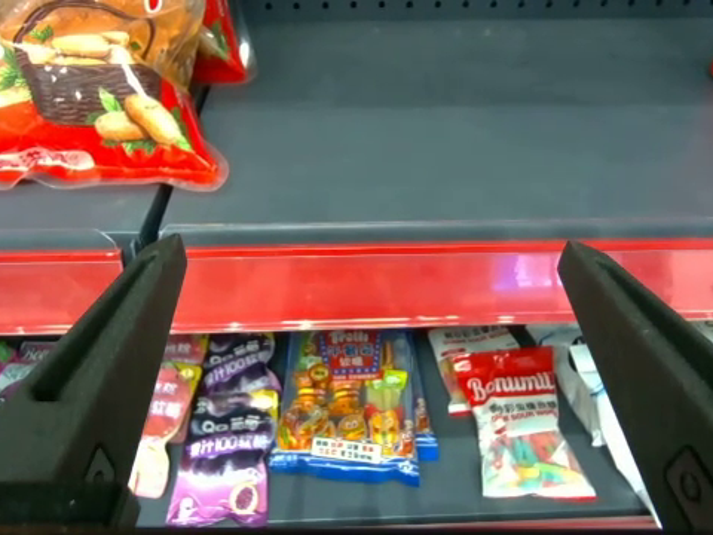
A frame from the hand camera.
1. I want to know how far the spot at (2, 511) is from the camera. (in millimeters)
The spot at (2, 511) sits about 59 millimeters away.
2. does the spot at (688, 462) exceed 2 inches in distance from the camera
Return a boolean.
True
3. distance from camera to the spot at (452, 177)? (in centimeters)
It's roughly 26.1 centimeters from the lens.
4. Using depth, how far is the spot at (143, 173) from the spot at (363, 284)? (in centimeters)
roughly 12.5 centimeters
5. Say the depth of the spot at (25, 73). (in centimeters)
Depth: 22.5 centimeters.
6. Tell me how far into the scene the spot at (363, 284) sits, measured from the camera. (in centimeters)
I'd say 23.2 centimeters.
